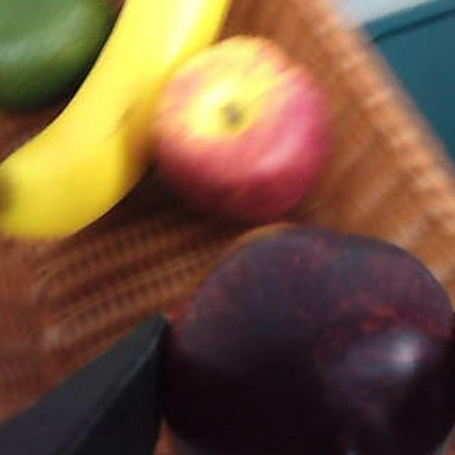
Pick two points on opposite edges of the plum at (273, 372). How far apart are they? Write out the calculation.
Physical size ~ 4.9 cm
Endpoints: (166, 372), (454, 372)
Size in pixels = 454 - 166 = 288 px
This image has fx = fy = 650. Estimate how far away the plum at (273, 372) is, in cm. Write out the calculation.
Depth = focal length * physical size / size in pixels = 650 * 4.9 / 288 = 11.1 cm
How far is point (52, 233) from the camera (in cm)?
24.5
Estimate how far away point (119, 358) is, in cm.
10.2
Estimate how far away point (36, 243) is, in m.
0.281
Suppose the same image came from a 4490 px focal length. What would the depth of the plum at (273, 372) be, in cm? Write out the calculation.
Depth = focal length * physical size / size in pixels = 4490 * 4.9 / 288 = 76.4 cm
